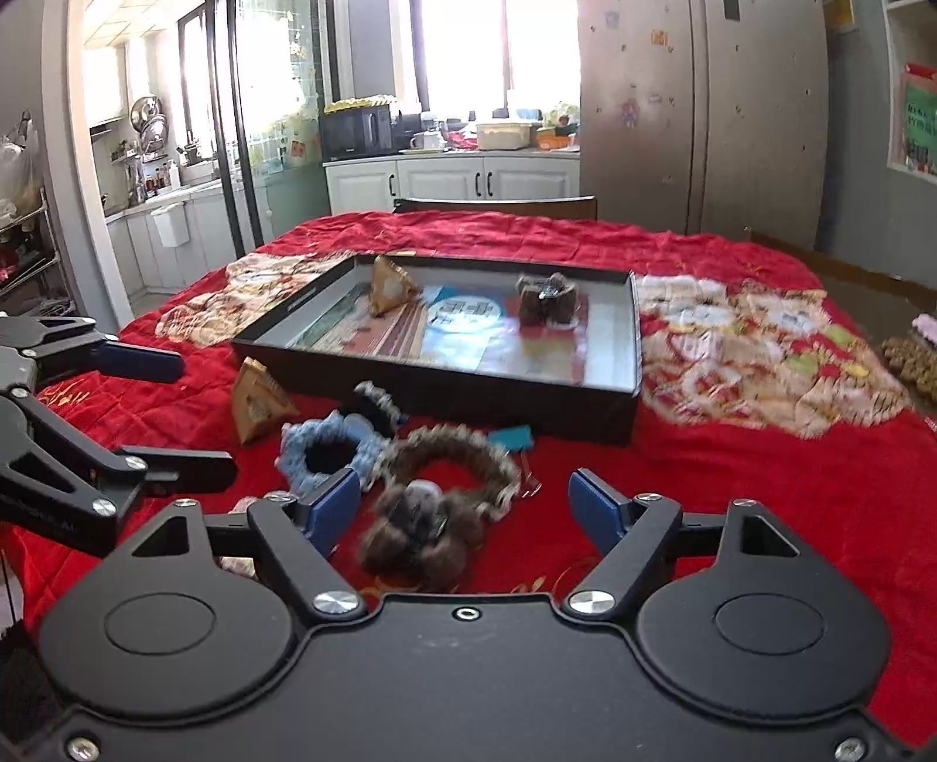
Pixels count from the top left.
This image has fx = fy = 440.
the depth move for the tall grey fridge at (702, 116) to reach the shallow black tray at (445, 399), relative to the camera, is closer
Carrying the tall grey fridge at (702, 116) to the shallow black tray at (445, 399) means a horizontal move to the left in the frame.
Moving the blue scrunchie at (321, 449) over to the dark furry hair clip requires a horizontal shift in the frame to the right.
With the camera unmoved, the horizontal direction the red quilted cloth at (731, 469) must move in to be centred is left.
Considering only the image's vertical axis, the way the brown scrunchie at (457, 463) lies from the tall grey fridge at (702, 116) is down.
To reach the brown scrunchie at (457, 463), the tall grey fridge at (702, 116) would have to move horizontally in the image, toward the left.
the red quilted cloth at (731, 469) is the destination; in depth from the camera, the tall grey fridge at (702, 116) goes closer
